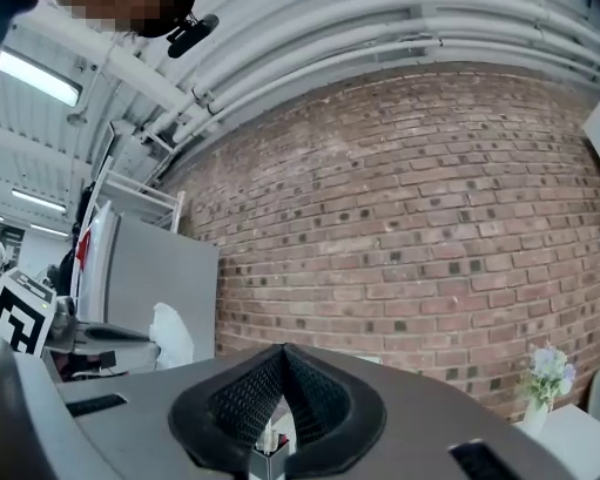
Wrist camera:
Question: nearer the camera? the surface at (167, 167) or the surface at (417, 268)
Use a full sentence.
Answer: Between the surface at (167, 167) and the surface at (417, 268), the lens is nearest to the surface at (417, 268).

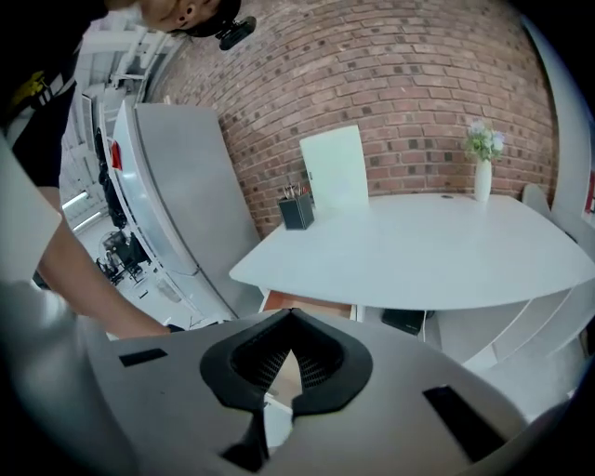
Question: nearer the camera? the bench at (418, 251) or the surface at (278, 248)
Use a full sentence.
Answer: Between the bench at (418, 251) and the surface at (278, 248), the lens is nearest to the bench at (418, 251).

